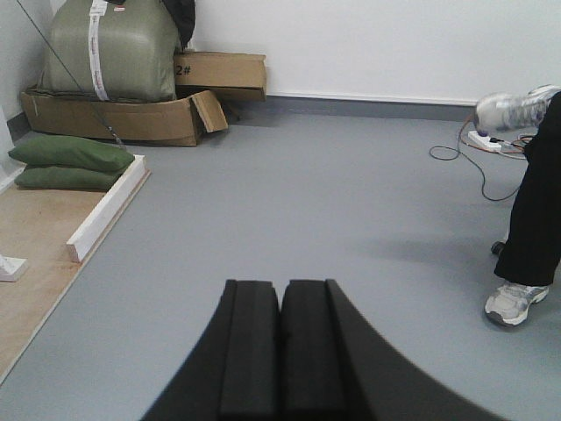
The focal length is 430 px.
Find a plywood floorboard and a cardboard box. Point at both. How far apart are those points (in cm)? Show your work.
Plywood floorboard: at (39, 219), depth ≈ 171.7 cm
Cardboard box: at (237, 76), depth ≈ 238.7 cm
Offset in the image plane ≈ 103.0 cm
Depth offset = 238.7 - 171.7 = 67.0 cm
Straight-line distance = √(offset in the image plane² + depth offset²) = √(103.0² + 67.0²) = 122.9 cm
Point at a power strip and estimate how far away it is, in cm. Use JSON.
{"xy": [487, 146], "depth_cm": 236.5}
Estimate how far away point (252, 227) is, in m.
1.720
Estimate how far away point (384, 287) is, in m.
1.448
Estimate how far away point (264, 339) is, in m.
0.105
